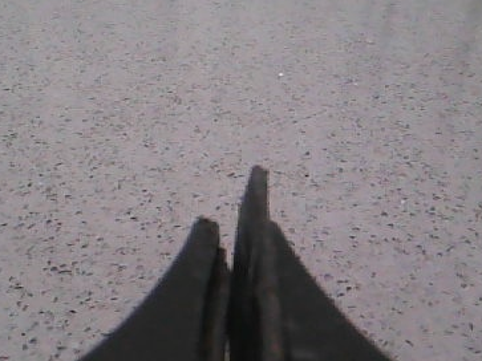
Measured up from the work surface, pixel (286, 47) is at 0.000m.
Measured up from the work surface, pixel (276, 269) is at 0.088m.
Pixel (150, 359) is 0.095m above the work surface.
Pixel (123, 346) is 0.094m above the work surface.
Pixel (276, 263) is 0.088m above the work surface.
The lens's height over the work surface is 0.152m.
